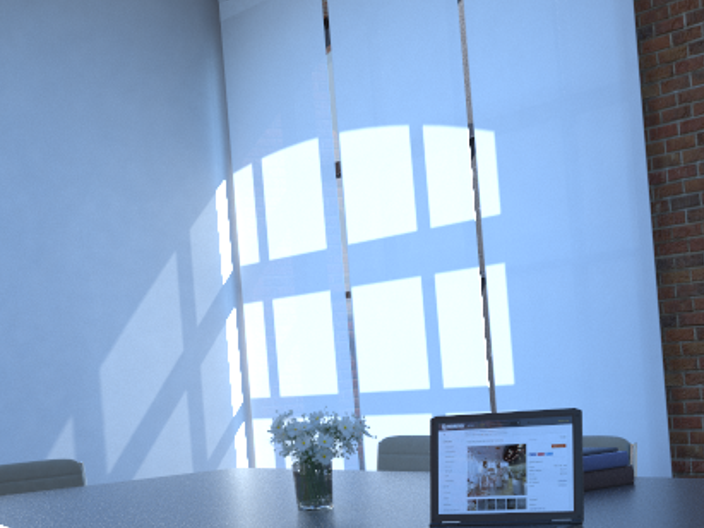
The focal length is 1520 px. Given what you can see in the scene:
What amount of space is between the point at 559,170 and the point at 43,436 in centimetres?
374

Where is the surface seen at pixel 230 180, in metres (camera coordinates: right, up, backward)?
(-0.81, 0.55, -10.13)

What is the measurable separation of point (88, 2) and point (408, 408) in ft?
11.1

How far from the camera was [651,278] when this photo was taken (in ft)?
22.6

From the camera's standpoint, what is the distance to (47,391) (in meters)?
9.27

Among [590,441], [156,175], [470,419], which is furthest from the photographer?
[156,175]

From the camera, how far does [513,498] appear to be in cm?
352

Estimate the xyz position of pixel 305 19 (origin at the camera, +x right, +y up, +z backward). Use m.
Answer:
(-0.28, 1.46, -9.23)

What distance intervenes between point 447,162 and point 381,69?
2.66ft

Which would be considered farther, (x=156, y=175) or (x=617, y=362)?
(x=156, y=175)

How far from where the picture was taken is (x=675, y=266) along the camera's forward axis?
22.5 feet

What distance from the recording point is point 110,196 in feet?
31.6

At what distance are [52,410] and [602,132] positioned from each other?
3.99 metres

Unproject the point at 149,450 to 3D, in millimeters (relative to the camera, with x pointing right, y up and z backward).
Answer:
(-1284, -1183, -9609)

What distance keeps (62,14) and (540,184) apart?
3.63 m

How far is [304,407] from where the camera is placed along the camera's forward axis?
9383 millimetres

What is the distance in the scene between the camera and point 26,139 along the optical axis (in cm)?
936

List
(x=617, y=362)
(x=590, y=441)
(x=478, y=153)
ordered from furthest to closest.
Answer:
(x=478, y=153) → (x=617, y=362) → (x=590, y=441)

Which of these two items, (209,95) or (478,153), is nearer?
(478,153)

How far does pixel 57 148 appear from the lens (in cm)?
947

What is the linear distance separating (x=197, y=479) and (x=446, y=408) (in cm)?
222

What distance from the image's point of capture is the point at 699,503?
3829 millimetres

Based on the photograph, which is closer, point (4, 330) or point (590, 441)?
point (590, 441)
